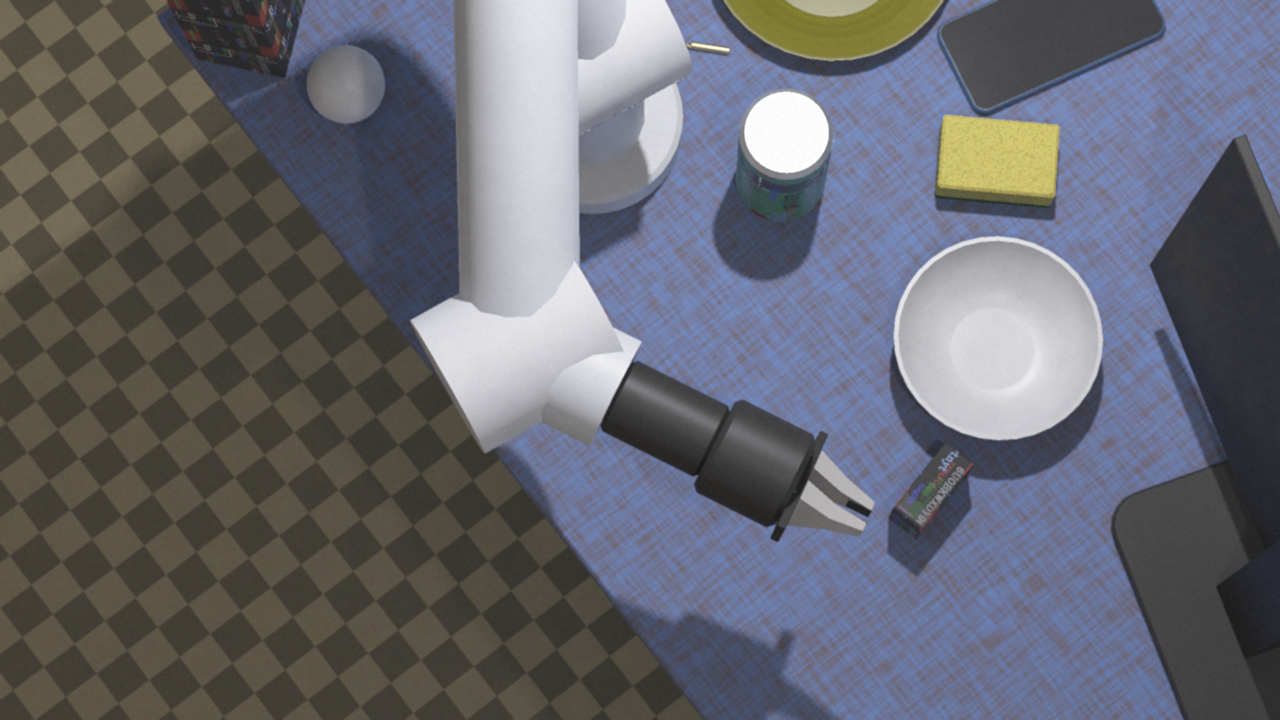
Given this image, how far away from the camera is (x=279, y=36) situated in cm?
207.3

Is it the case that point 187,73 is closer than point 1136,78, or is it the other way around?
point 1136,78

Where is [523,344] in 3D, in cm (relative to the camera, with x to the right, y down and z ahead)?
(-7.4, -1.0, 181.8)

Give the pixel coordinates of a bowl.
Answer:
(998,338)

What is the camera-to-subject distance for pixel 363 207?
2105 mm

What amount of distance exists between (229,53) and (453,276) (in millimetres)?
232

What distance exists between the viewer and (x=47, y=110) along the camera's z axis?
309.7 cm

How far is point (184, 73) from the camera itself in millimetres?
3105

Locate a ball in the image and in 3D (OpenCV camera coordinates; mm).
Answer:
(345, 84), at (-213, -200, 2067)

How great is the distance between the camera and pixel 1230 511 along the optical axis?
80.27 inches

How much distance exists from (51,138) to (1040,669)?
1.482 m

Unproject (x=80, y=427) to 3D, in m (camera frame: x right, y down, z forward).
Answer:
(-0.593, 0.072, 3.022)

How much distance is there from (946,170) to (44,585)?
4.266 ft

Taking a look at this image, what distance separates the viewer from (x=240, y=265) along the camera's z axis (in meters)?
3.058

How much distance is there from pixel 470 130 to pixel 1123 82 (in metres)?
0.571

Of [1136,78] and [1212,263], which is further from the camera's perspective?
[1136,78]

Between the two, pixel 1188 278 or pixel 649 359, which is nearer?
pixel 1188 278

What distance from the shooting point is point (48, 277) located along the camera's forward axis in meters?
3.057

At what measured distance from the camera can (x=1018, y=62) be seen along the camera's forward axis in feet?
6.936
